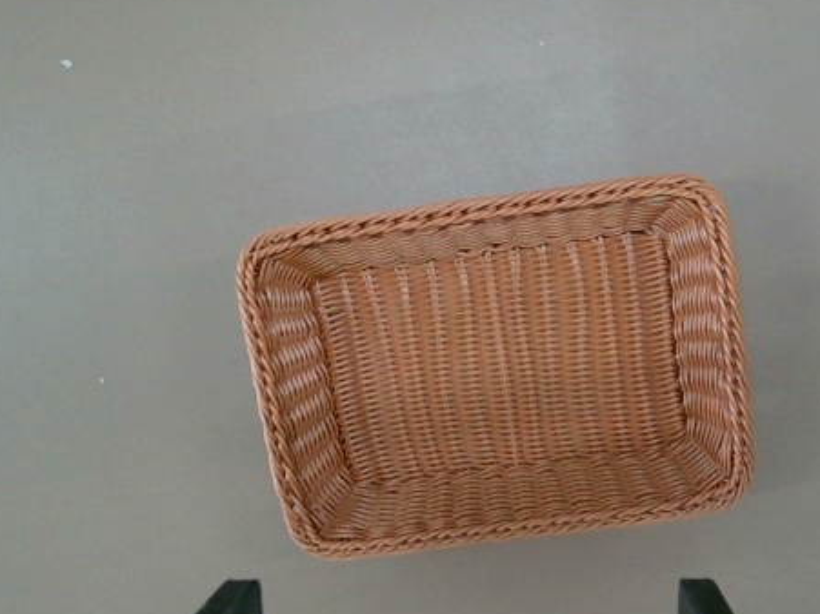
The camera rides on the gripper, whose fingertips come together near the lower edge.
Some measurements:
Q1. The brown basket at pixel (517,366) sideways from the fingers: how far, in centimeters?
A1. 1.0 centimeters right.

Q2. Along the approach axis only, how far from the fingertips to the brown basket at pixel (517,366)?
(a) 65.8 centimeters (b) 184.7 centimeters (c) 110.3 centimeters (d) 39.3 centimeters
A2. (d) 39.3 centimeters

